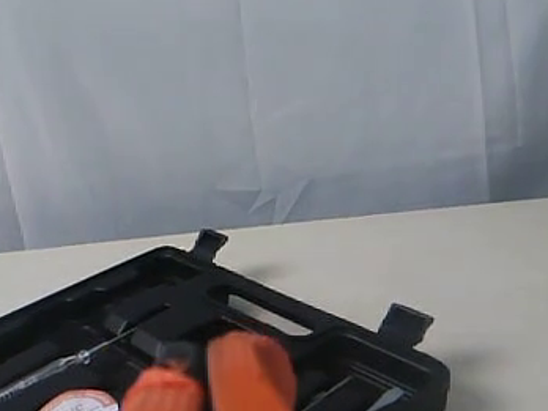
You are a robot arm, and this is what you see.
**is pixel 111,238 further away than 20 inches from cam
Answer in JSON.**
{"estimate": true}

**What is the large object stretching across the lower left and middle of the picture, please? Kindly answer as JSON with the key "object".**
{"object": "open black plastic tool case"}

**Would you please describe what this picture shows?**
An open black plastic tool case holding a few tools lies on a pale surface in front of a light grey sheet-like backdrop, with blurry orange-red tips close to the camera at the bottom.

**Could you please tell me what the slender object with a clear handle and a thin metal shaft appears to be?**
It appears to be a small screwdriver.

